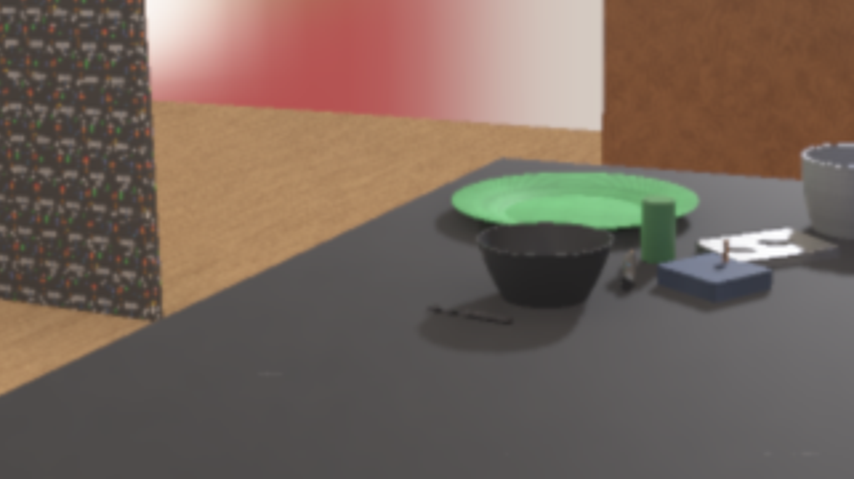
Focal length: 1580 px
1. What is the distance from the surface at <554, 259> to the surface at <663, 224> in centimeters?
about 16 cm
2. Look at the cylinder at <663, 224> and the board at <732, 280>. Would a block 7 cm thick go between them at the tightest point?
no
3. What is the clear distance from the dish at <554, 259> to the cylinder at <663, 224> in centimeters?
about 7 cm
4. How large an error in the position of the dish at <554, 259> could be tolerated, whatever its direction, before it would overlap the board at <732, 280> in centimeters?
about 5 cm
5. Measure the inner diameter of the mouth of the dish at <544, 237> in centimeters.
about 10 cm
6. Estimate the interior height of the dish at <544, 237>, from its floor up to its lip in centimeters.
about 4 cm
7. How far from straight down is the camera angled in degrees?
about 75 deg
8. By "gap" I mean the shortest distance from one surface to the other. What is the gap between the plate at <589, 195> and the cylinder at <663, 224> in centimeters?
about 4 cm
